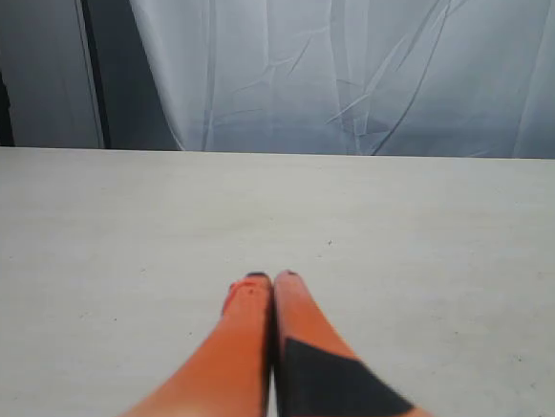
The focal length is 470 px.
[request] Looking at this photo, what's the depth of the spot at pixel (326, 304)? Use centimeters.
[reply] Around 41.6 centimeters.
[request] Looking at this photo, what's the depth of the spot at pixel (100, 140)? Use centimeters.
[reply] Around 106.1 centimeters.
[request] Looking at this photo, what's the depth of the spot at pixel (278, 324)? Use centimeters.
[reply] Around 9.7 centimeters.
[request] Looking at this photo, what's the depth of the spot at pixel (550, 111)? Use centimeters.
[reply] Around 72.5 centimeters.
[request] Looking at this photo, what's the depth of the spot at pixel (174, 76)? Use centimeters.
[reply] Around 70.7 centimeters.
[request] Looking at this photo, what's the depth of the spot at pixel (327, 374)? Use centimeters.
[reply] Around 7.5 centimeters.
